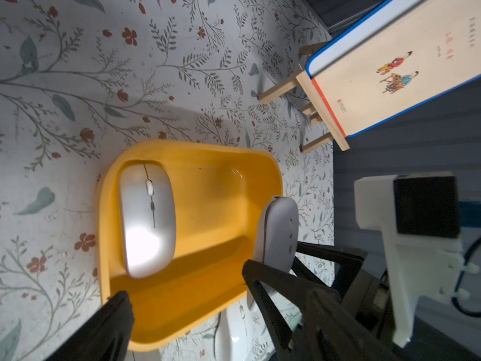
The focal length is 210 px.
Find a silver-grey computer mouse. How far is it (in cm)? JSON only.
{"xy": [148, 214], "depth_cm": 20.2}
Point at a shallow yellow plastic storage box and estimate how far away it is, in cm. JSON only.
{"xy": [226, 181], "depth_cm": 30.8}
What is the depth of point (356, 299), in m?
0.125
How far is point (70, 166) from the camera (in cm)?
18.4
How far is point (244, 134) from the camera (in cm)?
34.5
